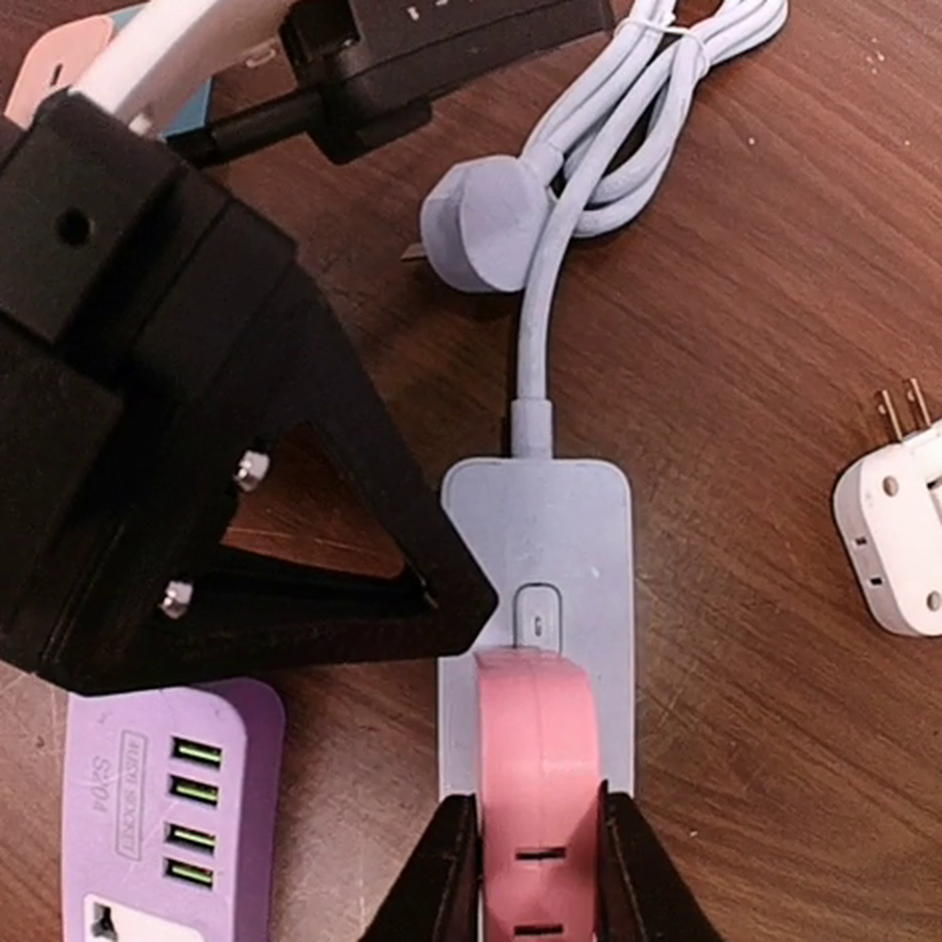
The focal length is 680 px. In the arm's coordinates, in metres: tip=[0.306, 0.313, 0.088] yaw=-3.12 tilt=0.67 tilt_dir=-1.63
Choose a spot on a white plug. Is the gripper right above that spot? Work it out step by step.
White plug: at (936, 518)
Spot straight below the gripper: (535, 826)
Offset right in the image ~ 0.121 m
Offset up in the image ~ 0.054 m
Image right, in the arm's axes = (cos(yaw), sin(yaw)) = (cos(-3.12), sin(-3.12)) = (-1.000, -0.022)
Image up, in the arm's axes = (-sin(yaw), cos(yaw)) = (0.022, -1.000)
Move = offset right * image right + offset up * image up = 0.121 * (-1.000, -0.022) + 0.054 * (0.022, -1.000) = (-0.120, -0.057) m
Goal = tip + move = (0.306, 0.313) + (-0.120, -0.057) = (0.186, 0.256) m
Length of the move = sqrt((-0.120)**2 + (-0.057)**2) = 0.133 m
Lined up (within 0.02 m)? 0.133 >= 0.02, so no
